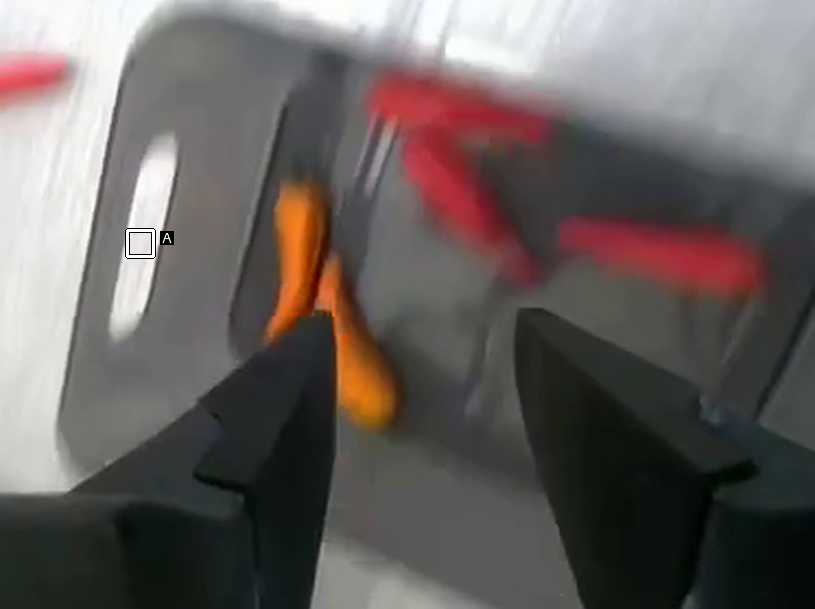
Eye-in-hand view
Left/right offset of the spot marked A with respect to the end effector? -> 9.0 centimeters to the left
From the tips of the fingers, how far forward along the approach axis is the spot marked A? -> 14.8 centimeters
